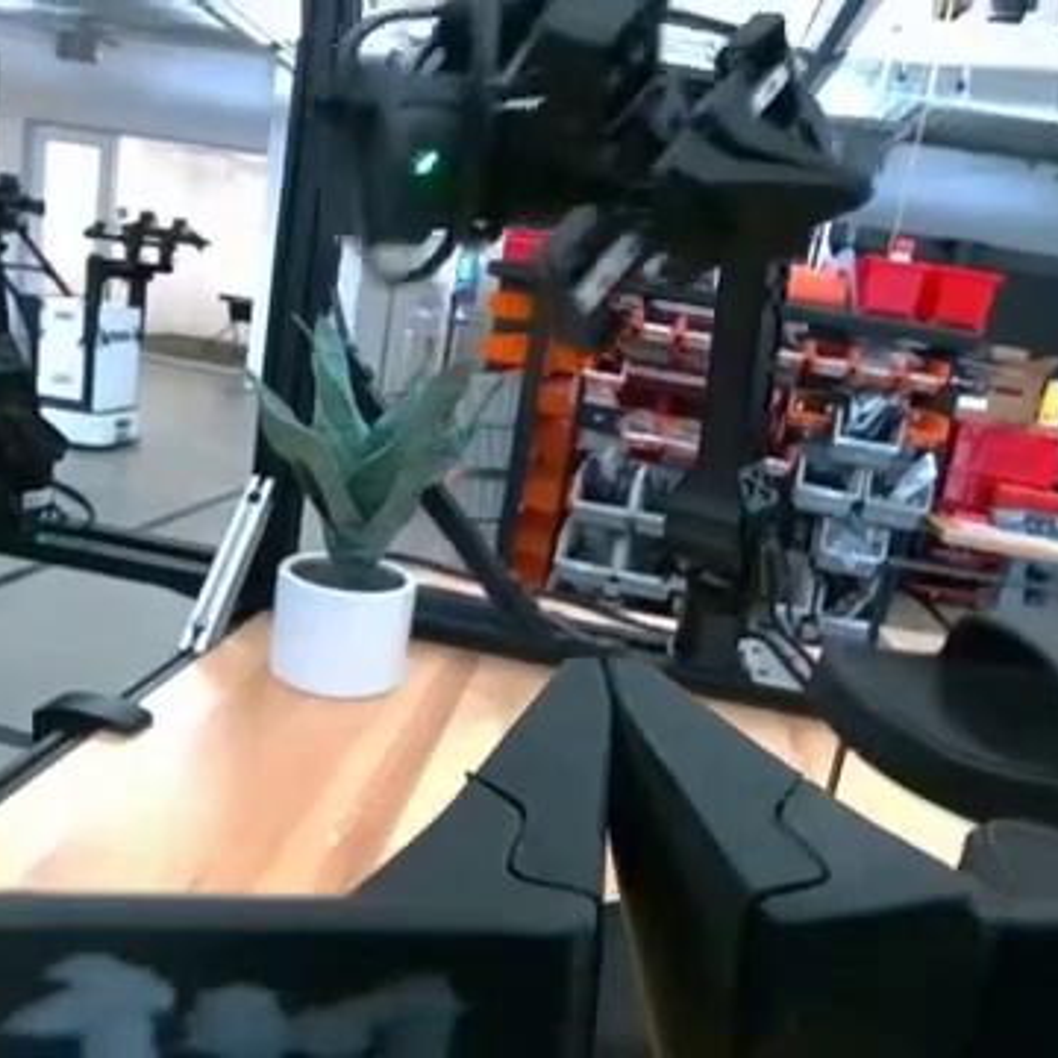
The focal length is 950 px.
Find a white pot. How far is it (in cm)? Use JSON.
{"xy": [342, 630], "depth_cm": 61.6}
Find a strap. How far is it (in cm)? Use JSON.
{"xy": [1021, 636], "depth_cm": 28.3}
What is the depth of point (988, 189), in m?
3.809
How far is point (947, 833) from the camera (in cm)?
57.0
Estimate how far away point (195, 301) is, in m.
3.898
